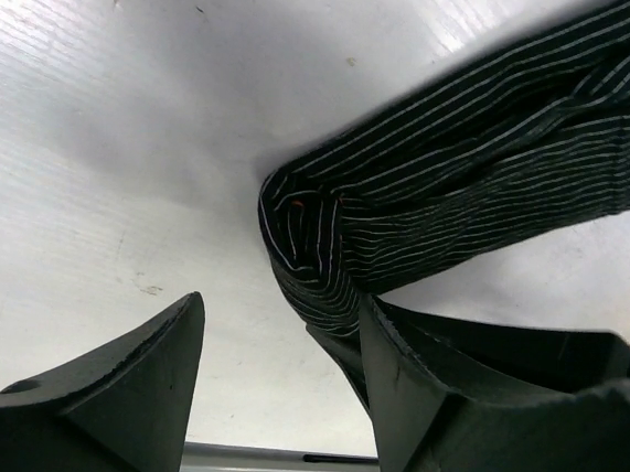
Please tell me the depth of the point at [447, 165] as seen from the camera. Report lengths in meters. 0.181 m
How far away from the viewer does the point at [525, 341] sit? Report lengths in meters. 0.175 m
Assess if the point at [486, 64] is at a larger distance from the camera than the point at [100, 19]. yes
More than 0.064 m between the camera and the point at [95, 184]? yes
the depth at the point at [328, 296]? Report lengths in meters. 0.182 m
Depth reading at the point at [290, 372]? Report lengths in meters. 0.279 m
Find the distance between the point at [486, 64] and the point at [95, 184]. Report lengths in meters. 0.151 m
Please determine how far apart the point at [290, 372] and the point at [447, 165] are. Report lengths in meters. 0.168 m
